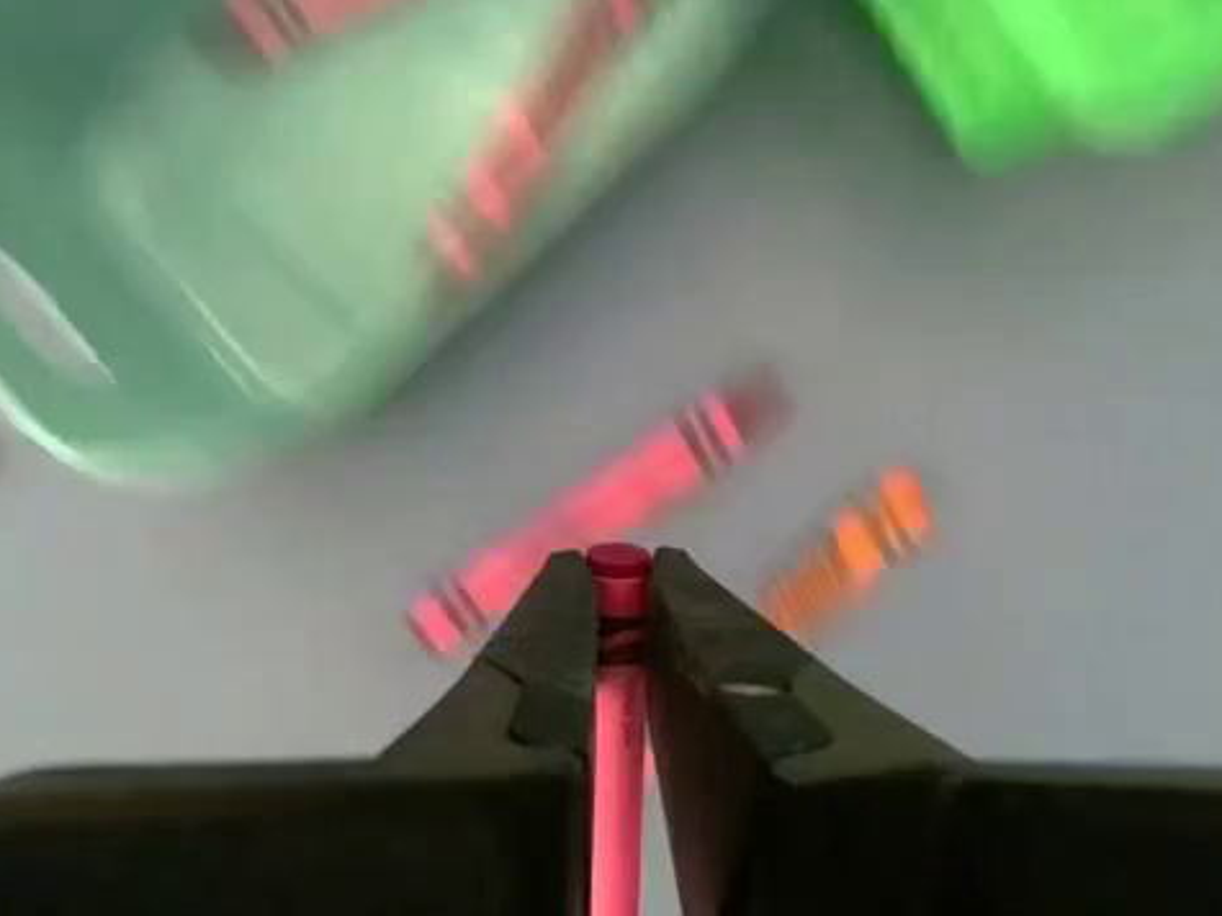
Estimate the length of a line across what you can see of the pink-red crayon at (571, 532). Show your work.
True size ≈ 9.3 cm
Opposite edges: (419, 640), (777, 388)
Apparent size = √((777 − 419)² + (640 − 388)²) = 438 px
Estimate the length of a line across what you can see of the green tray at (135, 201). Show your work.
True size ≈ 8.4 cm
Opposite edges: (291, 57), (291, 443)
Apparent size = 443 − 57 = 386 px
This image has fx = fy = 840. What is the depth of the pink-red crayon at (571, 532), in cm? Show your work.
Distance = focal length × true size / apparent size = 840 × 9.3 / 438 = 17.8 cm
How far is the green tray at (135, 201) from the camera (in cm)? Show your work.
Distance = focal length × true size / apparent size = 840 × 8.4 / 386 = 18.3 cm
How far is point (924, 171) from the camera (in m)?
0.17
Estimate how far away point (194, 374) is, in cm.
17.2
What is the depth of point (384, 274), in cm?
18.0
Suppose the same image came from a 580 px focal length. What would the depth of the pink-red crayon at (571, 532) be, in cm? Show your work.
Distance = focal length × true size / apparent size = 580 × 9.3 / 438 = 12.3 cm
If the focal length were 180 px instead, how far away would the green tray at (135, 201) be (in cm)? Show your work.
Distance = focal length × true size / apparent size = 180 × 8.4 / 386 = 3.9 cm
